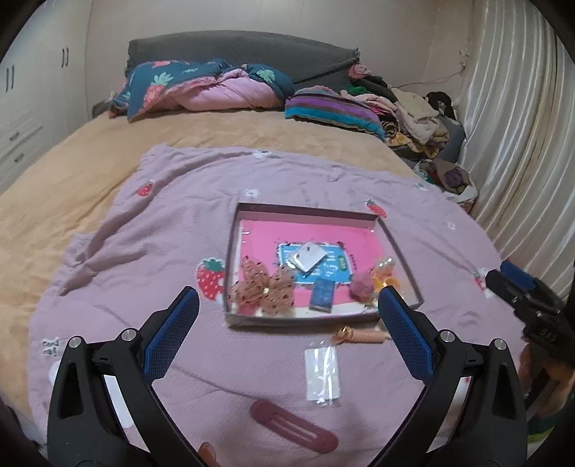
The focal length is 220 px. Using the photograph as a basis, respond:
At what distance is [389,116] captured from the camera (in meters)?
1.423

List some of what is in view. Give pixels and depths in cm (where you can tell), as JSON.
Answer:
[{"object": "lace bow", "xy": [264, 287]}, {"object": "white card", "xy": [308, 256], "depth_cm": 36.4}, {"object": "blue box", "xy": [322, 295], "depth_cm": 29.5}, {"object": "lilac blanket", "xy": [151, 230], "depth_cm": 33.7}, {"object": "coiled hair tie", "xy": [359, 336]}]

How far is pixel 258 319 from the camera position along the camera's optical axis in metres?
0.249

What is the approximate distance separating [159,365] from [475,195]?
1.872m

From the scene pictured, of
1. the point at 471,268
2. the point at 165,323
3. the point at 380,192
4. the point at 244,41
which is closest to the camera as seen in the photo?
the point at 165,323

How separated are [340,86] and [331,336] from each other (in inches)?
81.44

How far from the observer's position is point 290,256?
1.183ft

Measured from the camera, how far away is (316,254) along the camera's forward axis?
0.371 meters

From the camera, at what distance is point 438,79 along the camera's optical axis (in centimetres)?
143.8

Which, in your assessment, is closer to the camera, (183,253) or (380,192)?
(183,253)

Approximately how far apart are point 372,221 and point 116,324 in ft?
1.689

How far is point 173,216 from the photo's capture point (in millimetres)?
371

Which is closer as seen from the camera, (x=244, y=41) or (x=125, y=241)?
(x=125, y=241)

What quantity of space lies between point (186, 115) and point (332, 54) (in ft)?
4.816

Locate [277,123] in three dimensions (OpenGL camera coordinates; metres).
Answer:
(-0.045, 0.506, -0.979)

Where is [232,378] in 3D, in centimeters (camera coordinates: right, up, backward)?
(-6.4, -17.5, -21.2)

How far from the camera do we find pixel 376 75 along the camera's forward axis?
5.148 feet

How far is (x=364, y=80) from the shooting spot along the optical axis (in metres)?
1.484
